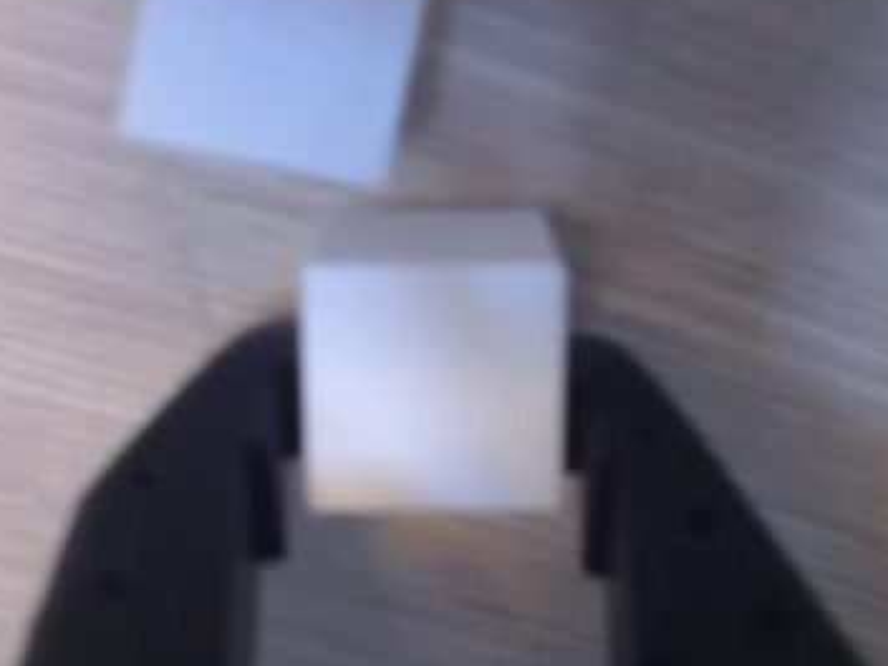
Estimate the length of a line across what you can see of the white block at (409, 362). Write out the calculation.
Physical size ~ 3.3 cm
Edges: (301, 362), (563, 362)
Size in pixels = 563 - 301 = 262 px
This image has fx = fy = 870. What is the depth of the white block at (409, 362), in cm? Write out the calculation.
Depth = focal length * physical size / size in pixels = 870 * 3.3 / 262 = 11.0 cm
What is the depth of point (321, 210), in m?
0.125
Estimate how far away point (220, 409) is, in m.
0.109
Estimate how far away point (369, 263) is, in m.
0.108
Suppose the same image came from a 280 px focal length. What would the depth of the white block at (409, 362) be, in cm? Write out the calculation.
Depth = focal length * physical size / size in pixels = 280 * 3.3 / 262 = 3.5 cm
